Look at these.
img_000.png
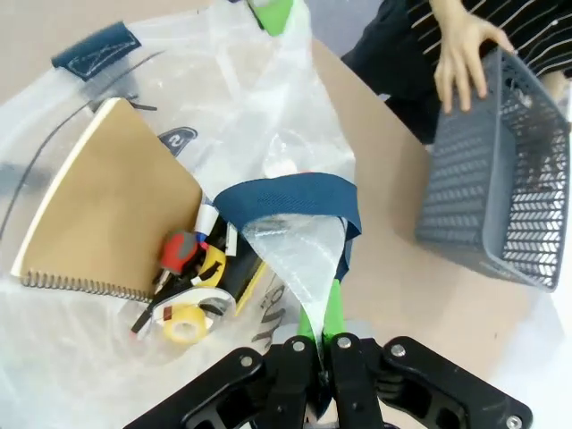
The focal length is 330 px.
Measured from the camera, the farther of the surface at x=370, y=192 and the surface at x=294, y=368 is the surface at x=370, y=192.
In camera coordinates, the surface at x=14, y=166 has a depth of 29 cm.
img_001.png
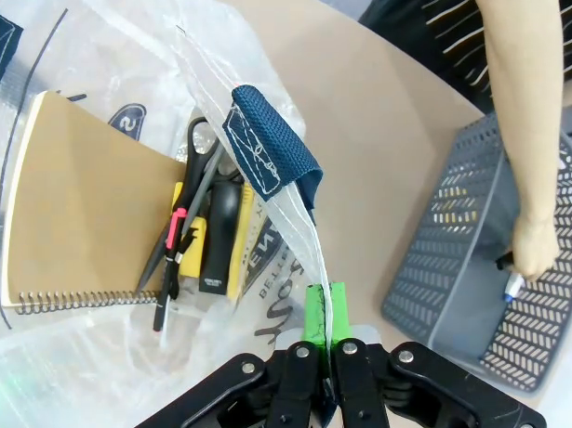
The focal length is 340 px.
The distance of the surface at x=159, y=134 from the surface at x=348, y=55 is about 25 cm.
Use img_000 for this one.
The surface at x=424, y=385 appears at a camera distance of 8 cm.
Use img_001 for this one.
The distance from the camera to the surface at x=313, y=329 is 12 cm.
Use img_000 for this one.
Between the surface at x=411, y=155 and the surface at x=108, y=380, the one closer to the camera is the surface at x=108, y=380.
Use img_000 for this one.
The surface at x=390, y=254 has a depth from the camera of 43 cm.
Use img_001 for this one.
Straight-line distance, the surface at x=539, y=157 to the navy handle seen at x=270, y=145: 25 cm.
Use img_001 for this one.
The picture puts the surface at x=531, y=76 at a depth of 20 cm.
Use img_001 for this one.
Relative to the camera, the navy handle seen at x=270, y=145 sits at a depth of 14 cm.
